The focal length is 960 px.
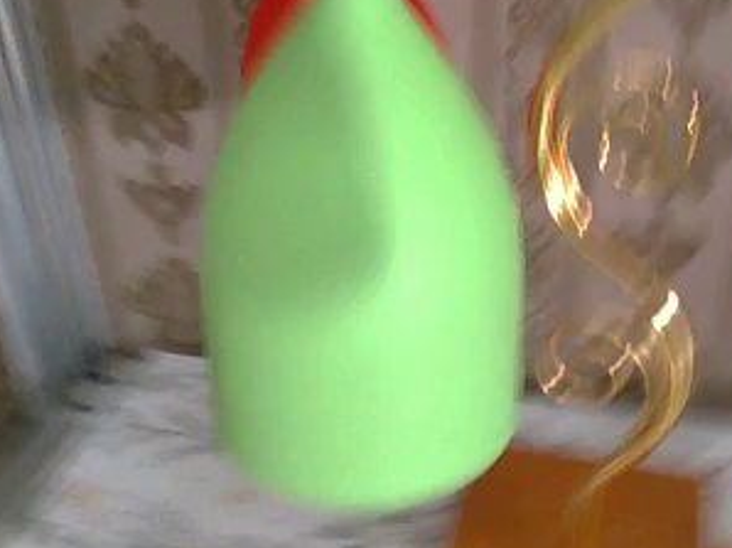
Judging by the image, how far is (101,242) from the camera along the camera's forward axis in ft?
1.994

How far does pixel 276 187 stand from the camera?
20.7cm

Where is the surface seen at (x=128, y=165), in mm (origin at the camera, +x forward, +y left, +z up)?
(576, 135, 61)

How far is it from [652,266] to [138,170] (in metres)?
0.297

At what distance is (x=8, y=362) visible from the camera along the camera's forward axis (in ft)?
1.977

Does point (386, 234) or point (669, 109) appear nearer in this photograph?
point (386, 234)

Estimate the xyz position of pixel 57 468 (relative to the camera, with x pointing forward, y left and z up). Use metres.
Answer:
(0.502, 0.158, -0.101)

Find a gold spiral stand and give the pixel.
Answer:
(615, 278)

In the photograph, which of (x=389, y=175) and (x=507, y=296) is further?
(x=507, y=296)

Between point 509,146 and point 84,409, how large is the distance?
0.274m

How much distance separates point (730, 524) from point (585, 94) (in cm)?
22.4

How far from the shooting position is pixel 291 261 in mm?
207

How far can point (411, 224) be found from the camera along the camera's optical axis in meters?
0.208

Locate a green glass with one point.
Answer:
(364, 291)

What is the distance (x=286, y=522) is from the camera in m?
0.456

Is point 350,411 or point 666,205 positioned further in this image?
point 666,205

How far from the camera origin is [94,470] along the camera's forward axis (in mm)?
498

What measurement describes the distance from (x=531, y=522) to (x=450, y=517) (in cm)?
3.7

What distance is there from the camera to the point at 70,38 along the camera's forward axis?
0.546 metres
